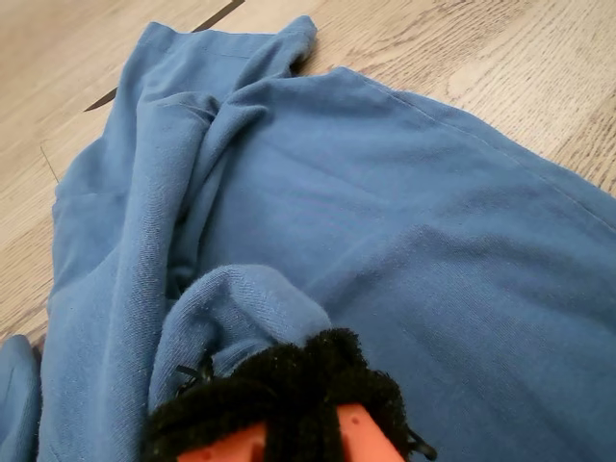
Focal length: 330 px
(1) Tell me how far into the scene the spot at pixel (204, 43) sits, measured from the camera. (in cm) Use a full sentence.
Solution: The distance from the camera to the spot at pixel (204, 43) is 26.0 cm.
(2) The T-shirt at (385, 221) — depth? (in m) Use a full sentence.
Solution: In this image, the depth of the T-shirt at (385, 221) is roughly 0.160 m.
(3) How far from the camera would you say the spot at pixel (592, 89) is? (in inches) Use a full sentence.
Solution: The spot at pixel (592, 89) appears at a camera distance of 6.3 in.
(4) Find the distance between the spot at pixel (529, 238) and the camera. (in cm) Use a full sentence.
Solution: From the viewpoint of this photo, the spot at pixel (529, 238) is 13.8 cm away.
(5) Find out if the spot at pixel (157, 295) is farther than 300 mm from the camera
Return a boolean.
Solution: False
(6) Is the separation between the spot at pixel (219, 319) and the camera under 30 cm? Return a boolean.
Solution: True
